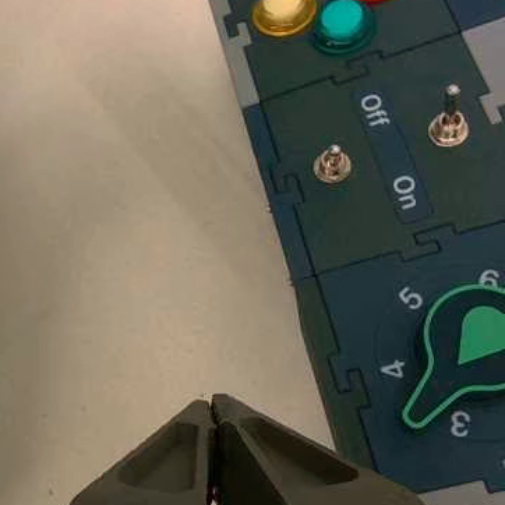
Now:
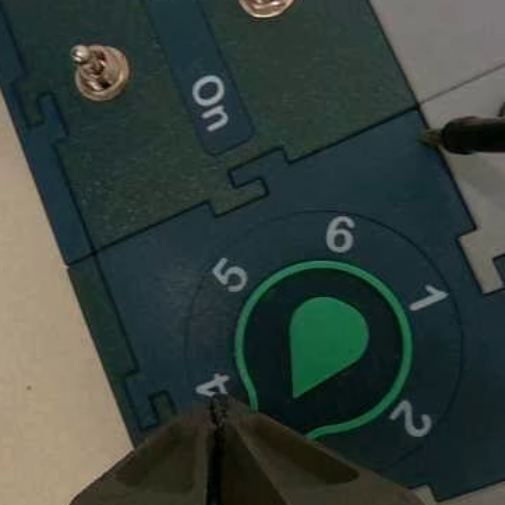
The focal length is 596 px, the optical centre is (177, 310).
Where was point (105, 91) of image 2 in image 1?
[335, 177]
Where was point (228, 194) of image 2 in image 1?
[412, 248]
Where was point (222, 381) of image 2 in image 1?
[400, 365]
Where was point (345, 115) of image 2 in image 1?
[496, 209]
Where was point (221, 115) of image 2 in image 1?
[411, 200]
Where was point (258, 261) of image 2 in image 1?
[430, 291]
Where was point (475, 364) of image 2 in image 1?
out of view
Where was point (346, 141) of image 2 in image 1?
[496, 224]
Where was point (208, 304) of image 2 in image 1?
[394, 315]
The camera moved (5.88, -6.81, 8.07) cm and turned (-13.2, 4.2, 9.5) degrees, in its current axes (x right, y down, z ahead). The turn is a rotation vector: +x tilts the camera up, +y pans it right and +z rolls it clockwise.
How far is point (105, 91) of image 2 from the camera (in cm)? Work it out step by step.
Match in image 1: (335, 177)
Lens distortion: small
Without the rotation = (335, 177) rotated by (13.2, -4.2, -9.5) degrees = (263, 3)
Disparity in x = 263 - 105 = 158 px
Pixels from centre = 263 - 177 = 86 px
Depth = (focal length · move right - pixels from centre · move ahead) / disparity = (596 · 5.88 - 86 · 8.07) / 158 = (3504.48 - 694.02) / 158 = 2810.46 / 158 = 17.8 cm
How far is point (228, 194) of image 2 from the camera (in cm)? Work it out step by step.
Match in image 1: (412, 248)
Lens distortion: small
Without the rotation = (412, 248) rotated by (13.2, -4.2, -9.5) degrees = (350, 71)
Disparity in y = 71 - 194 = -123 px
Pixels from centre = 71 - 310 = -239 px
Depth = (focal length · move down - pixels from centre · move ahead) / disparity = (596 · (-6.81) - (-239) · 8.07) / (-123) = (-4058.76 - (-1928.73)) / (-123) = -2130.03 / (-123) = 17.3 cm
